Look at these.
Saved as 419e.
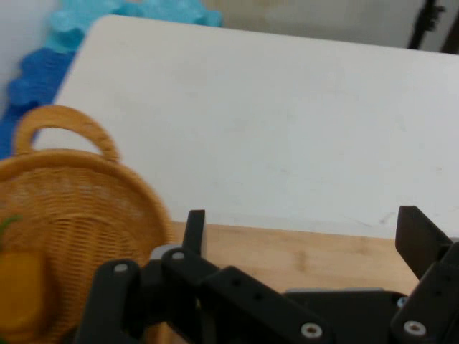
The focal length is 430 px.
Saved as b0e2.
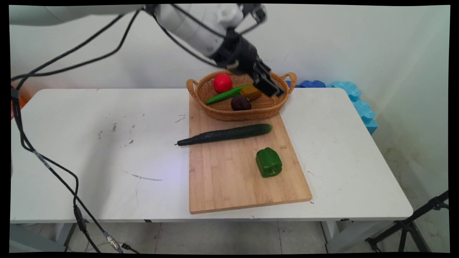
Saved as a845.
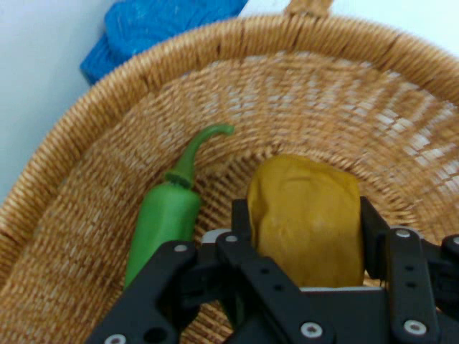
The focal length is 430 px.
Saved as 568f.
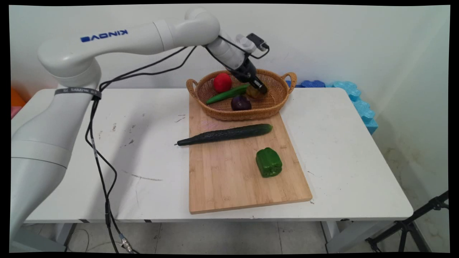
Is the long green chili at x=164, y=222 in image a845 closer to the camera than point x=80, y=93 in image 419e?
yes
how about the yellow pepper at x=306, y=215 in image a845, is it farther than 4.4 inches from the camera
yes
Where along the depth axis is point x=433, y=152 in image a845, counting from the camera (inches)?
approx. 9.6 inches
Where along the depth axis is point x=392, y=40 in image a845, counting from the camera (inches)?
approx. 8.5 inches
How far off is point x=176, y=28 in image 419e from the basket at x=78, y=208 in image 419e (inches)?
approx. 12.6 inches
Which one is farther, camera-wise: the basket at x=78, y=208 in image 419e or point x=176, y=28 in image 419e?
point x=176, y=28 in image 419e
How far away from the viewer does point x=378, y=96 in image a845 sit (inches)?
approx. 9.5 inches
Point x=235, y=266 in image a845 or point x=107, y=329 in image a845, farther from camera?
point x=235, y=266 in image a845
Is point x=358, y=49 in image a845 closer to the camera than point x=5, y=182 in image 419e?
yes
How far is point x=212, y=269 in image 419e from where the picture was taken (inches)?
approx. 5.0 inches
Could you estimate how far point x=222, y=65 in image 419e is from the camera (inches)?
approx. 24.2 inches
